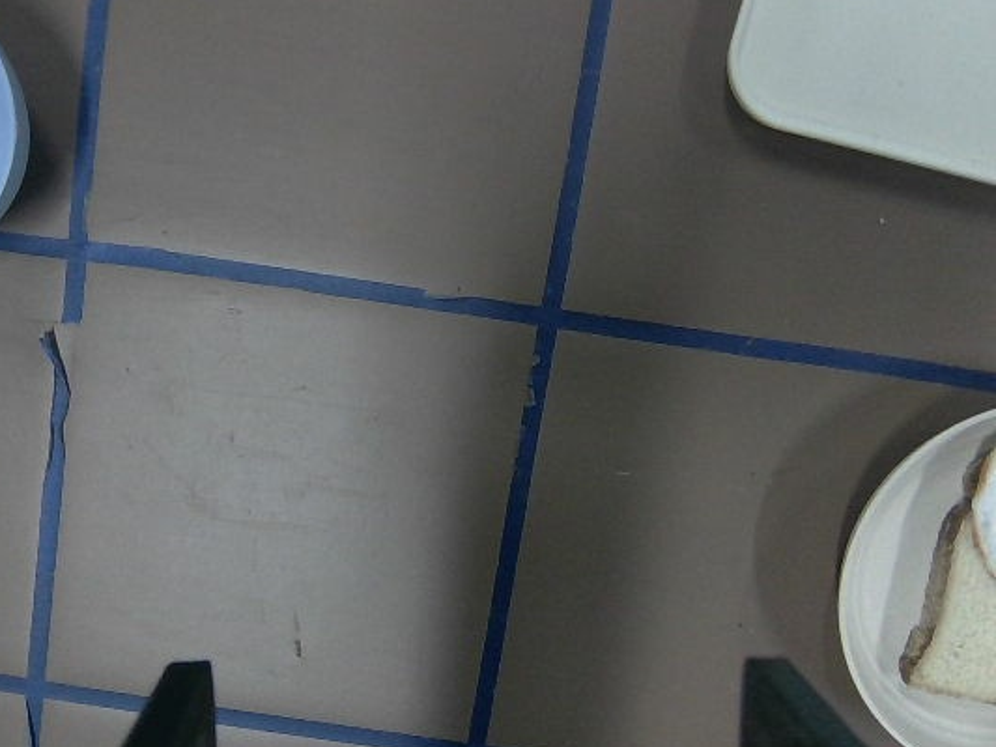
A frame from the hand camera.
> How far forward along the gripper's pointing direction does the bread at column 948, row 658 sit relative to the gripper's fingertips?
Close to 26.6 cm.
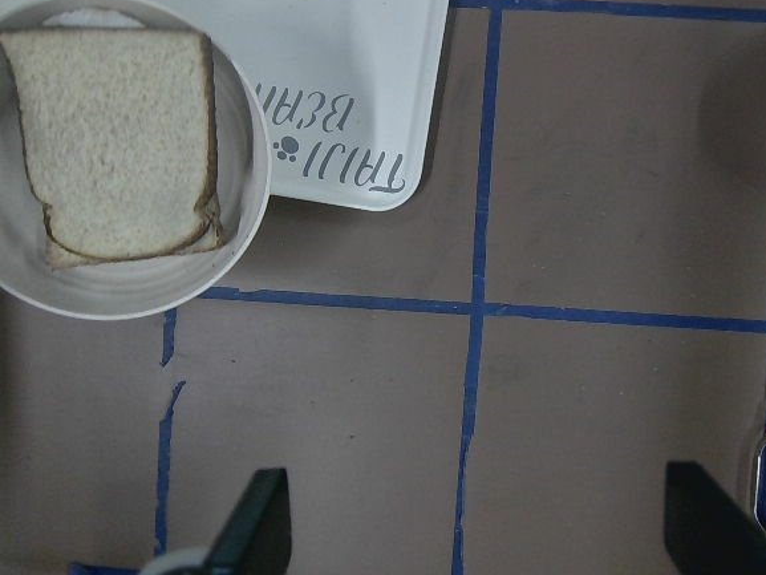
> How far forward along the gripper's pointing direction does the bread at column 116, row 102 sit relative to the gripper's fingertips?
Close to 22.5 cm.
